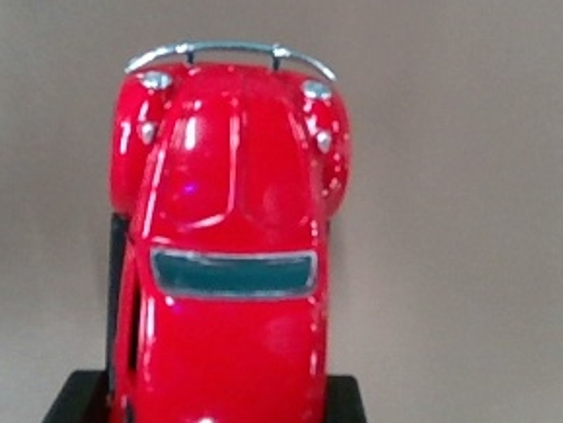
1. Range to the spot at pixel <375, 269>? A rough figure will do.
23 centimeters
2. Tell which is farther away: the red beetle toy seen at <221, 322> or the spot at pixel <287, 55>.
the spot at pixel <287, 55>
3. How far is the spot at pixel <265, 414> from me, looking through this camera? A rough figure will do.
13 centimeters
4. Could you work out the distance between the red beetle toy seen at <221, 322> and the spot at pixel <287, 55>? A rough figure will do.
10 centimeters
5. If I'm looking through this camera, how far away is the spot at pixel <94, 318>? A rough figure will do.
22 centimeters
